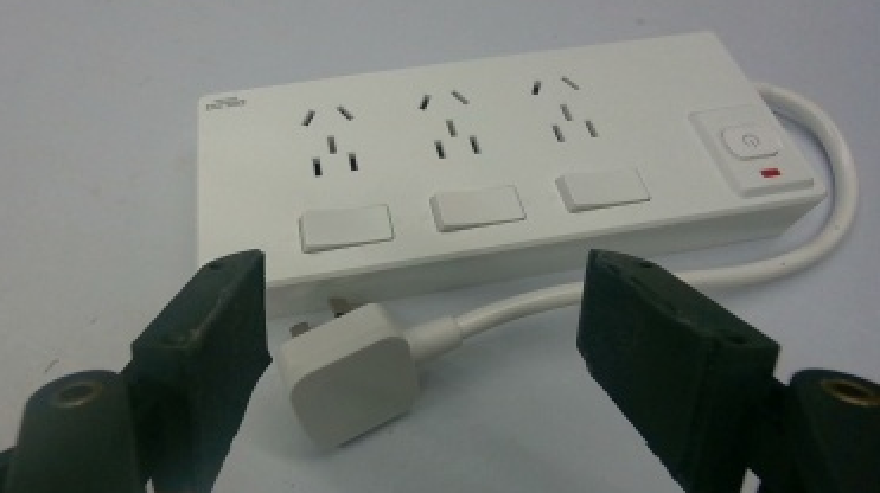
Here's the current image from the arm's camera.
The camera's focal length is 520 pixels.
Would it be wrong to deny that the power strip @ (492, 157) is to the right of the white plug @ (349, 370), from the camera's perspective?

Yes.

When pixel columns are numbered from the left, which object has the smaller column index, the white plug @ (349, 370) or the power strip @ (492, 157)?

The white plug.

